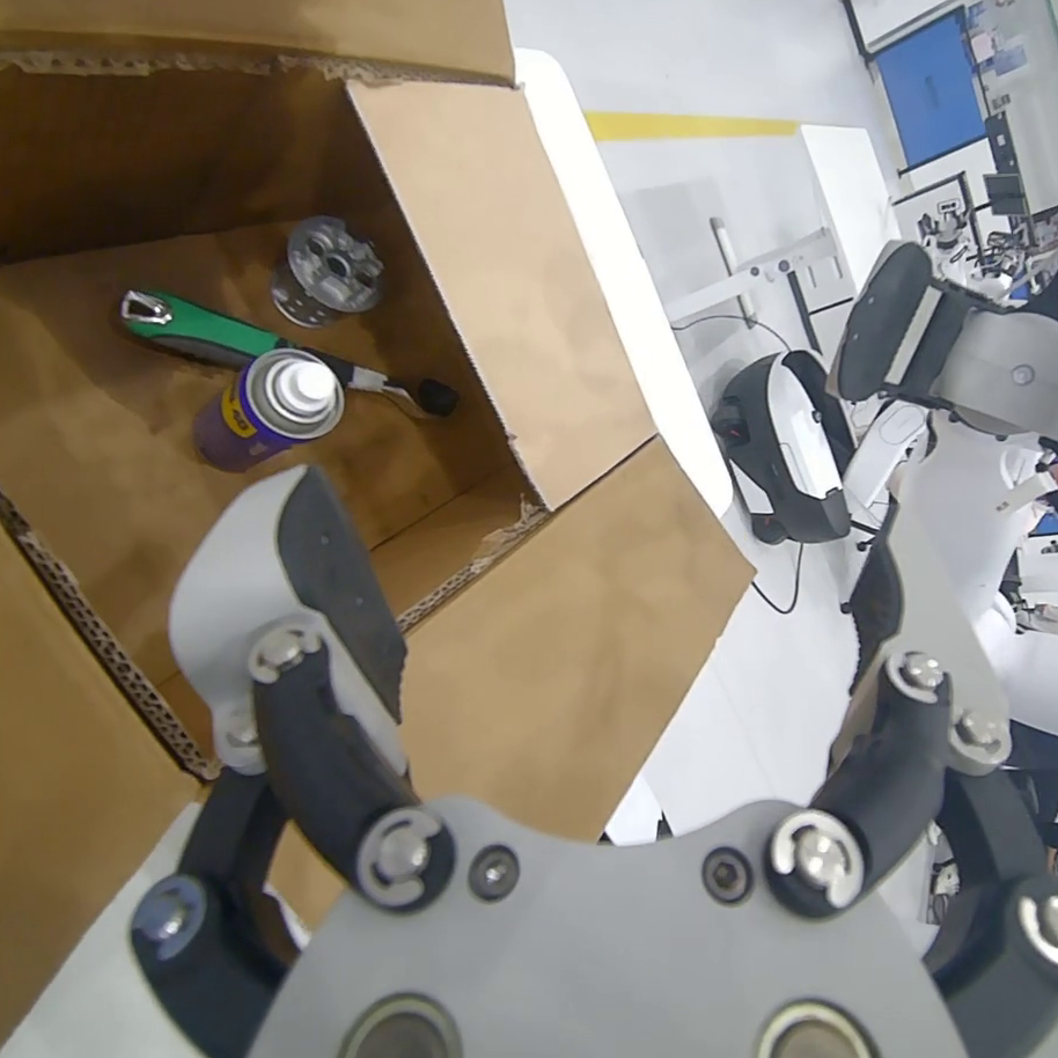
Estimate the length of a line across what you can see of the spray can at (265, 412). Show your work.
Real size ≈ 4.0 cm
Endpoints: (246, 368), (283, 450)
Apparent size = √((283 − 246)² + (450 − 368)²) = 90 px
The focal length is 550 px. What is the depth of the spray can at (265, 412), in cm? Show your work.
Depth = focal length × real size ÷ apparent size = 550 × 4.0 ÷ 90 = 24.4 cm
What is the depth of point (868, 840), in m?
0.060
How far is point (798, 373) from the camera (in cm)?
203.7
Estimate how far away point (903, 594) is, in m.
0.096
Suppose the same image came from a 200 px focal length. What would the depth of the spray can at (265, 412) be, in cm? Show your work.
Depth = focal length × real size ÷ apparent size = 200 × 4.0 ÷ 90 = 8.9 cm
